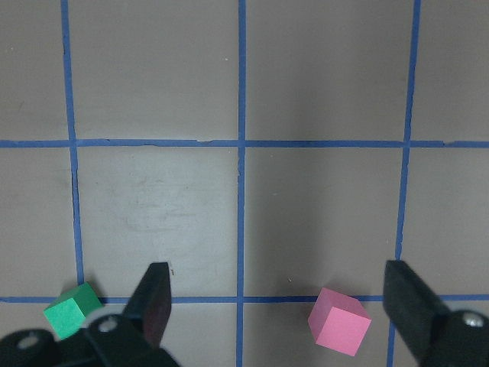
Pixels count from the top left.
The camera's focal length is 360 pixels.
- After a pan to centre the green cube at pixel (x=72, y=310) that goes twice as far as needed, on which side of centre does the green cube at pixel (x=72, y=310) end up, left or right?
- right
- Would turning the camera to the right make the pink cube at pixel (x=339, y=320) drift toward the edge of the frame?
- no
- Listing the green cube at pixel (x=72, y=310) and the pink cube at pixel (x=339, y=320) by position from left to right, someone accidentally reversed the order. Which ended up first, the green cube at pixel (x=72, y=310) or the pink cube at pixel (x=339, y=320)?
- the pink cube
